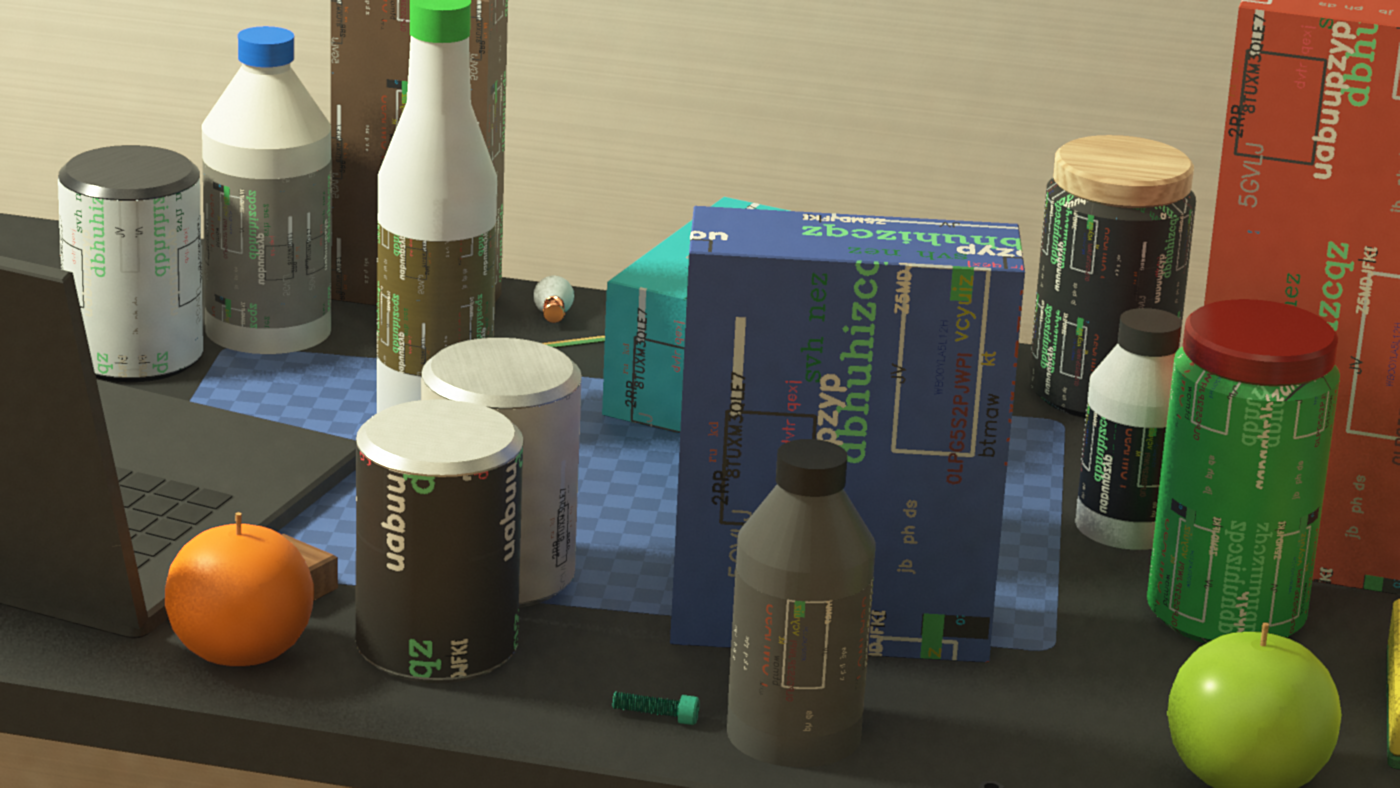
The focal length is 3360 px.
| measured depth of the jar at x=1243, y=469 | 1.53 m |
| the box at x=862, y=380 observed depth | 1.49 m |
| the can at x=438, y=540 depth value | 1.47 m |
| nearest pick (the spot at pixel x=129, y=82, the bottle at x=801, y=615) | the bottle at x=801, y=615 |
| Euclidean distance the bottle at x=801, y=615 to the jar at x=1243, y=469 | 0.24 m |
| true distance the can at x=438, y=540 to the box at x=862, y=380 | 0.20 m |
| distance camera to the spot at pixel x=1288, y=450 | 1.53 m |
